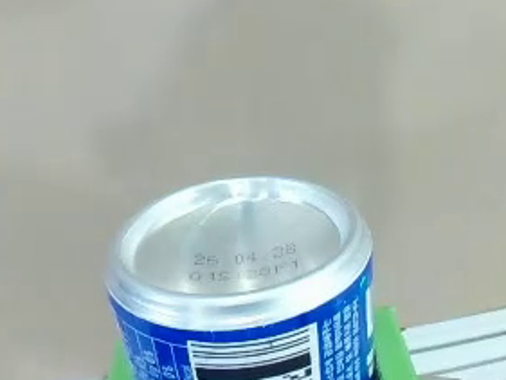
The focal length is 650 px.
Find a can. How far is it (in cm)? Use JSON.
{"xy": [240, 280], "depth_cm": 10.7}
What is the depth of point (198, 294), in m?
0.105
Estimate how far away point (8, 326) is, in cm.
34.0
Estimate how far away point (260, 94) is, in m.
0.325
